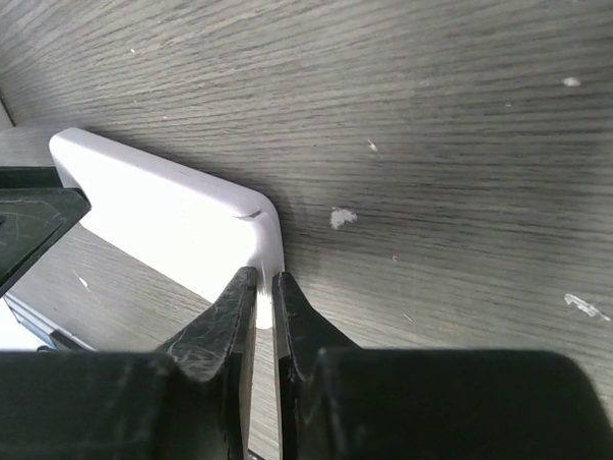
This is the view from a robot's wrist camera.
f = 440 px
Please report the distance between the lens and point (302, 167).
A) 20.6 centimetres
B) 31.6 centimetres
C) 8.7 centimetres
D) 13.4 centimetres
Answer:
D
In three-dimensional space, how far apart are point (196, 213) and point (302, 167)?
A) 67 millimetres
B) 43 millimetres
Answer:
B
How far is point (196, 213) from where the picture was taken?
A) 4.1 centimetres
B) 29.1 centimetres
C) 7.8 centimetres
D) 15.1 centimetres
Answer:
D
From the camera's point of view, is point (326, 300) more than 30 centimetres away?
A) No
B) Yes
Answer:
A
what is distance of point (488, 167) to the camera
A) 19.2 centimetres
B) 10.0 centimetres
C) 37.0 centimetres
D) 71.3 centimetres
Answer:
B
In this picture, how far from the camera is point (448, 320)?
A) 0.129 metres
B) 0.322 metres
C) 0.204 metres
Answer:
A
